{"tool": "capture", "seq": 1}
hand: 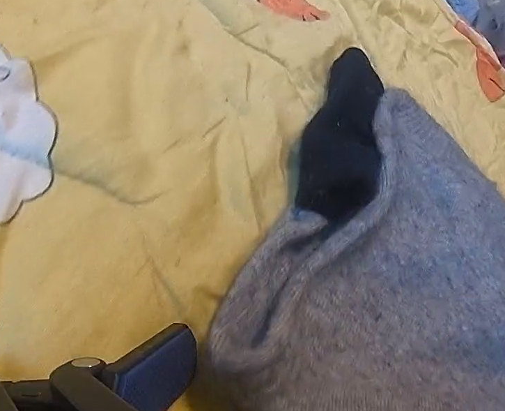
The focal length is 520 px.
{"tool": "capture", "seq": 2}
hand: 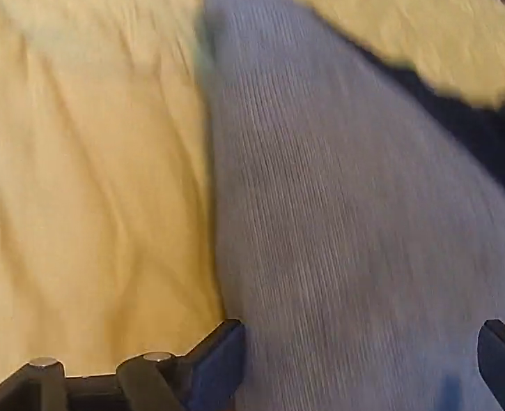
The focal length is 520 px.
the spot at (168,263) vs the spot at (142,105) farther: spot at (142,105)
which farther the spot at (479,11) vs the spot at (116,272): spot at (479,11)
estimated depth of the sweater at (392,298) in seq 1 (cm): 20.8
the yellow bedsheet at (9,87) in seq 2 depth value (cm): 18.6
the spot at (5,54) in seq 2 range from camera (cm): 19.3
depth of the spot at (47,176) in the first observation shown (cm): 14.9
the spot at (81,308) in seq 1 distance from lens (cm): 13.6
